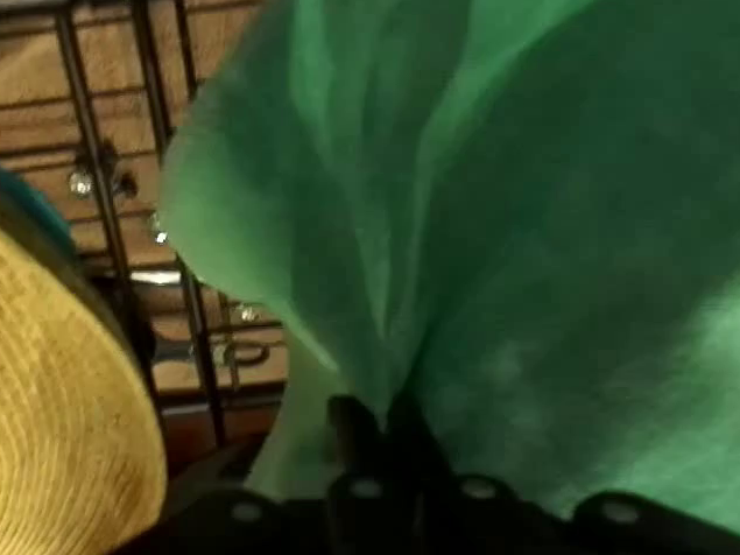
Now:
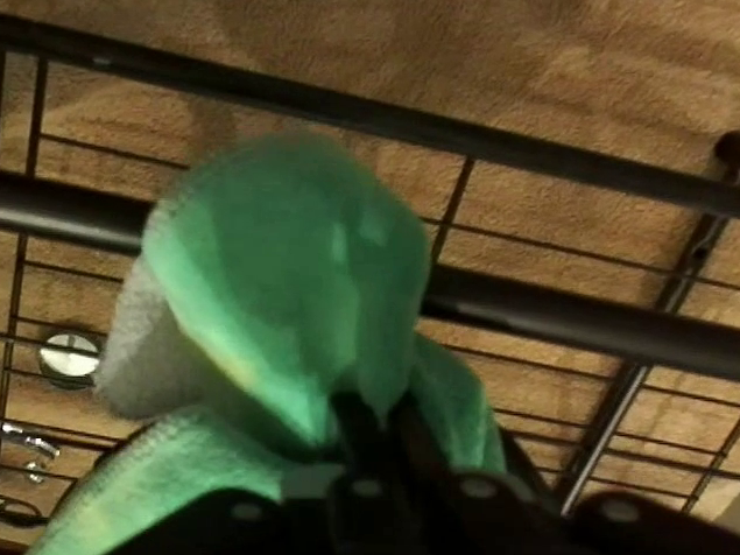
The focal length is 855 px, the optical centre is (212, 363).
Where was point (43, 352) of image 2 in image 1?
hidden
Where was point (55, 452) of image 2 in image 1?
hidden
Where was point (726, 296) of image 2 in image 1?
out of view
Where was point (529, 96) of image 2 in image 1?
out of view
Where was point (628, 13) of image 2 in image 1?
out of view
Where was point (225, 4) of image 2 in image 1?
out of view
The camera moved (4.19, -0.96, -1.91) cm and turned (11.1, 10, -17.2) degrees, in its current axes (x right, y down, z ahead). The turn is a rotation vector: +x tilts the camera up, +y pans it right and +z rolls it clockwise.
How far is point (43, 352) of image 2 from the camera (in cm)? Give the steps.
Same point in image 1: hidden, so can't triangulate
Estimated depth ≈ 56.6 cm
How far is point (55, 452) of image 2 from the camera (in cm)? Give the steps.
Same point in image 1: hidden, so can't triangulate
Estimated depth ≈ 61.0 cm
